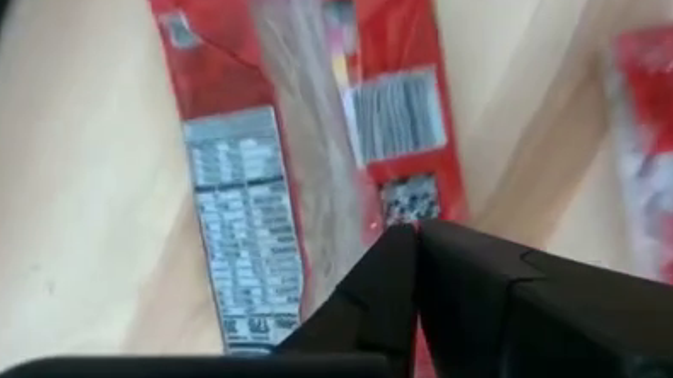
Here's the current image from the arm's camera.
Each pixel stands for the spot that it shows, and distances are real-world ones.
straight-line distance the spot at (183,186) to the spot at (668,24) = 7 inches
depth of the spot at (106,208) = 9 inches
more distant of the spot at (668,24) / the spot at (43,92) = the spot at (43,92)
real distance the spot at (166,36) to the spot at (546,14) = 6 inches
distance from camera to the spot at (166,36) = 8 inches
